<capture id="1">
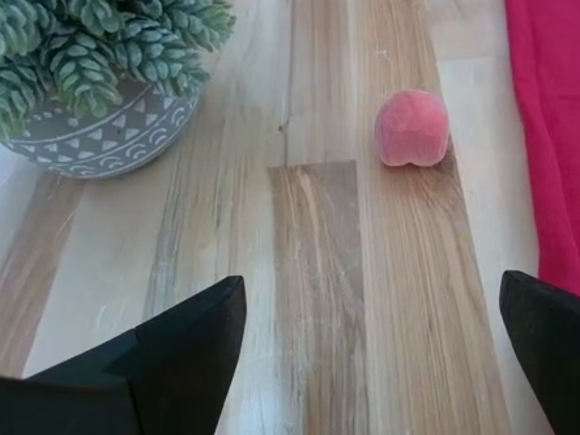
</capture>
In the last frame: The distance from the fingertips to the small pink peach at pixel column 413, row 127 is 8.6 centimetres.
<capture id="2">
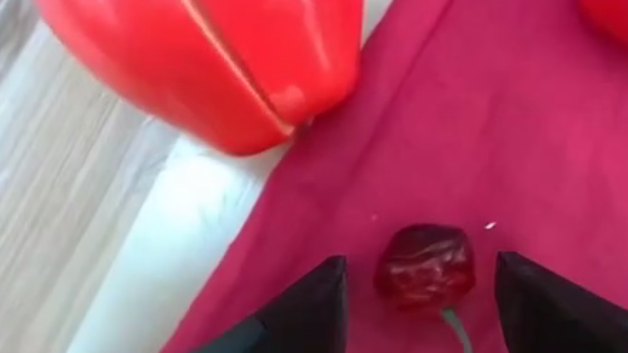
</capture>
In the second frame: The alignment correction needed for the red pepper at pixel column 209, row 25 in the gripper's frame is 3.7 centimetres left and 5.5 centimetres up.
